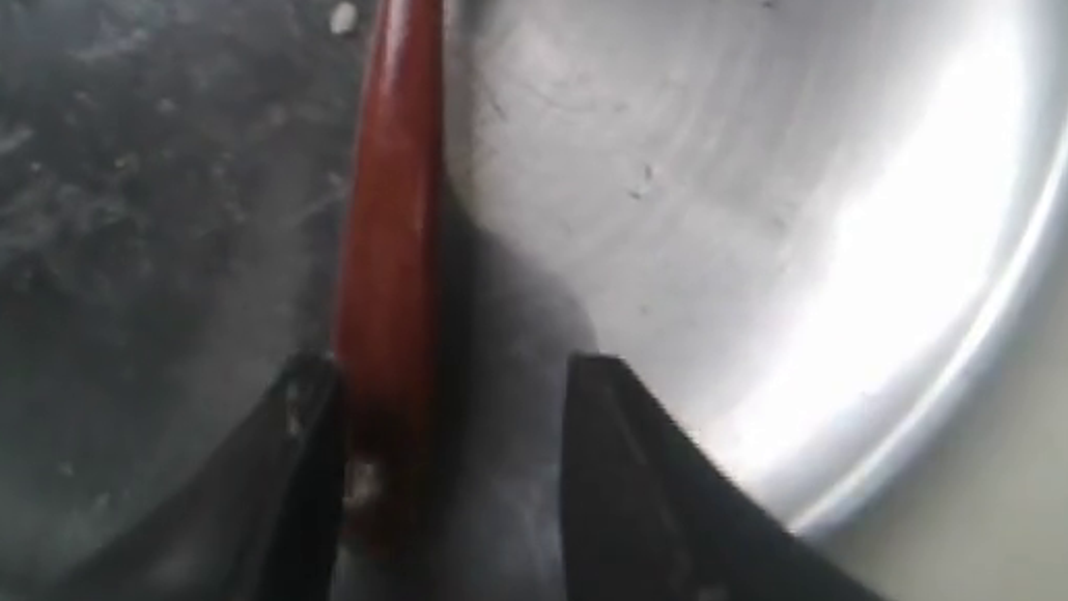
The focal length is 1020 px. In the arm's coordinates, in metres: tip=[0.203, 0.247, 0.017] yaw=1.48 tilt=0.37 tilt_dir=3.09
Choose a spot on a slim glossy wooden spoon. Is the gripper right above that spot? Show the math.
Slim glossy wooden spoon: at (386, 334)
Where the gripper would land: (457, 385)
Error right in the image: about -0.010 m
Error up in the image: about 0.008 m
Image right, in the arm's axes = (cos(yaw), sin(yaw)) = (cos(1.48), sin(1.48)) = (0.091, 0.996)
Image up, in the arm's axes = (-sin(yaw), cos(yaw)) = (-0.996, 0.091)
Move = error right * image right + error up * image up = -0.010 * (0.091, 0.996) + 0.008 * (-0.996, 0.091) = (-0.009, -0.009) m
Target = tip + move = (0.203, 0.247) + (-0.009, -0.009) = (0.194, 0.238) m
Length of the move = sqrt((-0.009)^2 + (-0.009)^2) = 0.013 m
Lined up (within 0.02 m)? 0.013 < 0.02, so yes
